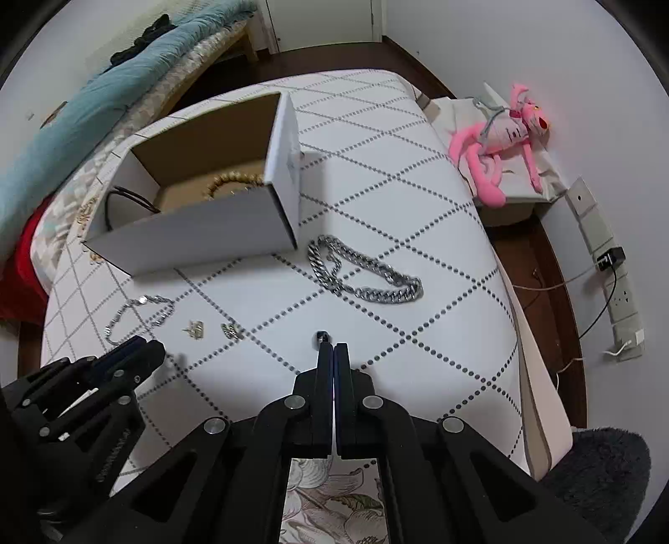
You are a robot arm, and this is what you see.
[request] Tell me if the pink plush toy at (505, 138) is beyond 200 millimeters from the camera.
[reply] yes
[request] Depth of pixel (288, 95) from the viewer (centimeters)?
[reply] approx. 16.7 centimeters
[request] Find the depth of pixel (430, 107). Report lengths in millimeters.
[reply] approx. 364 millimeters
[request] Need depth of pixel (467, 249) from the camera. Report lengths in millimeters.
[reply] approx. 174 millimeters
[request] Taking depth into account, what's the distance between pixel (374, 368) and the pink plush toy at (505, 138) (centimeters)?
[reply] approx. 70.1 centimeters
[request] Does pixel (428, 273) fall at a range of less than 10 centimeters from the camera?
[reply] no
